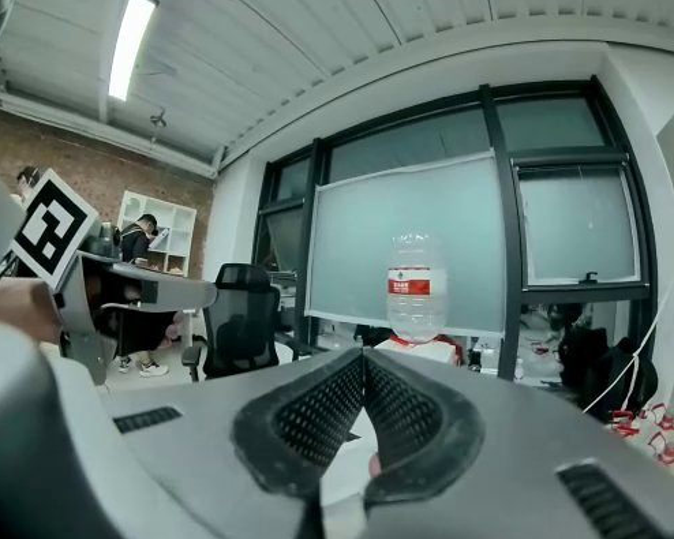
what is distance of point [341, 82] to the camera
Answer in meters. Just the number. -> 1.32
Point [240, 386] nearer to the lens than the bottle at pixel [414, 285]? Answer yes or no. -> yes
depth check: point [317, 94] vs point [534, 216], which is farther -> point [317, 94]
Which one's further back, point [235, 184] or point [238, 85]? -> point [235, 184]
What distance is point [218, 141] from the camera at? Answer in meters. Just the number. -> 2.34
